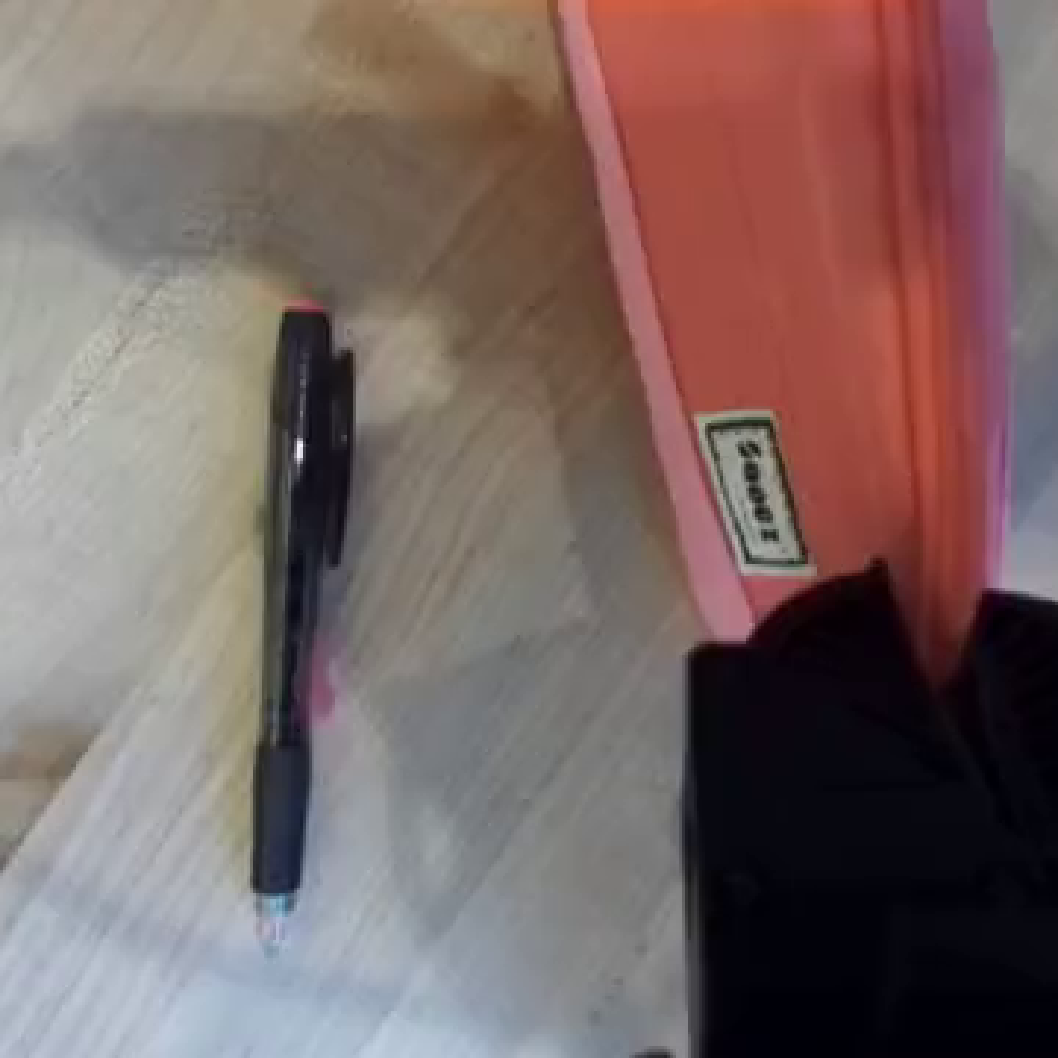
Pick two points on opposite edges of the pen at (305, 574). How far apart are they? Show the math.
Actual size ≈ 13.4 cm
Edges: (289, 913), (318, 308)
Apparent size = sqrt((318 - 289)^2 + (913 - 308)^2) = 606 px
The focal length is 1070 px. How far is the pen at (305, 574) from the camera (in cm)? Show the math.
Depth = focal length * actual size / apparent size = 1070 * 13.4 / 606 = 23.7 cm
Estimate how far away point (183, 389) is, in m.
0.225
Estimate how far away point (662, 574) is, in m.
0.261
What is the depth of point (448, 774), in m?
0.253
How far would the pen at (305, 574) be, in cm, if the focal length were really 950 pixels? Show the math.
Depth = focal length * actual size / apparent size = 950 * 13.4 / 606 = 21.0 cm
